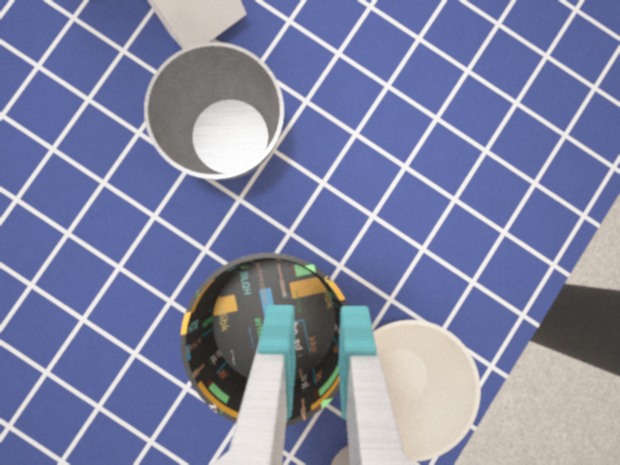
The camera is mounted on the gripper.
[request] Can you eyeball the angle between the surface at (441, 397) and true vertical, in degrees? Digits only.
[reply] 44
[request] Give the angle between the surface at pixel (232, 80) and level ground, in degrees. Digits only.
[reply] 75
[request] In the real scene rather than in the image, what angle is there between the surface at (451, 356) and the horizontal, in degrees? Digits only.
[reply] 50
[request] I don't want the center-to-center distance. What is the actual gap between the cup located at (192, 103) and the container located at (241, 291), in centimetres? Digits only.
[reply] 5.2
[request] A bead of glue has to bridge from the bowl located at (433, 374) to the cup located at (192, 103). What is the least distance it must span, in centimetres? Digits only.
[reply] 14.3
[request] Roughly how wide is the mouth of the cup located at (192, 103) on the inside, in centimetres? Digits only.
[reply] 8.6
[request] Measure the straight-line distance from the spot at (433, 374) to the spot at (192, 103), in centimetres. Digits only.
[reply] 28.3
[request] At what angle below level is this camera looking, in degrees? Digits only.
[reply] 87
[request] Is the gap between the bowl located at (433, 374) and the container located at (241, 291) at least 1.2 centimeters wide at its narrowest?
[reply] no
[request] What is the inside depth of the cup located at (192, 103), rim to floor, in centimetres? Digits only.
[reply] 5.7
